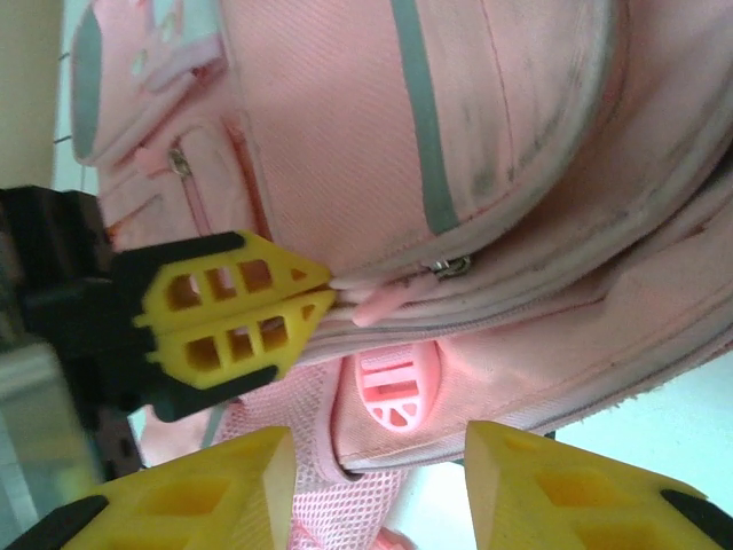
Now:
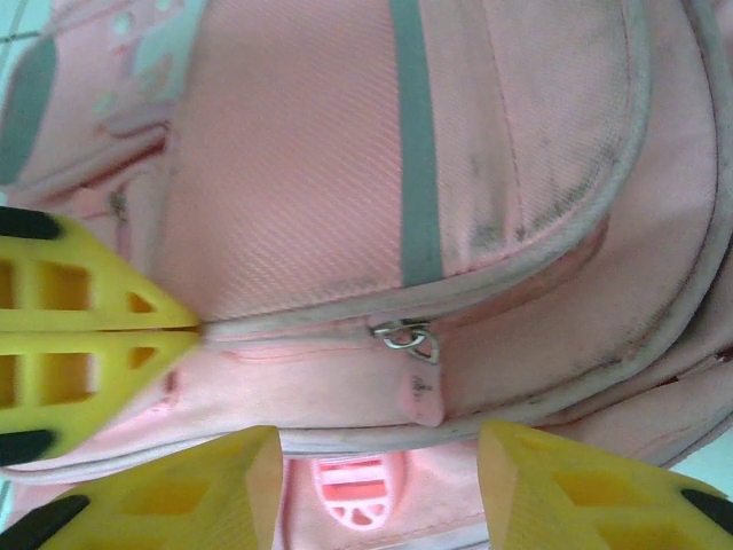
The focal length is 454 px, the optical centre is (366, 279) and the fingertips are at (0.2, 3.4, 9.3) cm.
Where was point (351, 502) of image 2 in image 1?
[387, 403]
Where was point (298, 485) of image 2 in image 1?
[341, 390]
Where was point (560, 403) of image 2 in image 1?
[564, 267]
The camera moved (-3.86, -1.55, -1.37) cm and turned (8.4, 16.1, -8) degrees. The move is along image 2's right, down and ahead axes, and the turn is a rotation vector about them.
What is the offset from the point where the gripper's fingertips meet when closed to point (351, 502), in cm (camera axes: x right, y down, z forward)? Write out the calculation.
Match in image 1: (387, 403)
Lens distortion: small
With the camera's turn undone = (387, 403) rotated by (-8.4, -16.1, 8) degrees = (231, 476)
Parallax in x = 231 − 351 = -120 px
Pixels from centre = 231 − 366 = -135 px
Depth = (focal length × move right − pixels from centre × move ahead) / parallax = (454 × (-3.86) − (-135) × (-1.37)) / (-120) = (-1752.44 − 184.95) / (-120) = -1937.39 / (-120) = 16.1 cm
Right of the camera = (x − centre x) × depth / focal length = (351 − 366) × 16.1 / 454 = -0.5 cm
Down from the camera = (y − centre y) × depth / focal length = (502 − 279) × 16.1 / 454 = 7.9 cm
Offset = (right, down, depth) − fingertips = (-0.5, 7.9, 16.1) − (0.2, 3.4, 9.3) = (-0.7, 4.5, 6.8) cm
Would the fingertips close on that exact spot? no
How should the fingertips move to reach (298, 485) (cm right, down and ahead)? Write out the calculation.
Match in image 1: (341, 390)
Lens distortion: small
With the camera's turn undone = (341, 390) rotated by (-8.4, -16.1, 8) degrees = (180, 459)
Parallax in x = 180 − 298 = -118 px
Pixels from centre = 180 − 366 = -186 px
Depth = (focal length × move right − pixels from centre × move ahead) / parallax = (454 × (-3.86) − (-186) × (-1.37)) / (-118) = (-1752.44 − 254.82) / (-118) = -2007.26 / (-118) = 17.0 cm
Right of the camera = (x − centre x) × depth / focal length = (298 − 366) × 17.0 / 454 = -2.5 cm
Down from the camera = (y − centre y) × depth / focal length = (485 − 279) × 17.0 / 454 = 7.7 cm
Offset = (right, down, depth) − fingertips = (-2.5, 7.7, 17.0) − (0.2, 3.4, 9.3) = (-2.7, 4.3, 7.7) cm
Would the fingertips close on that exact spot? no
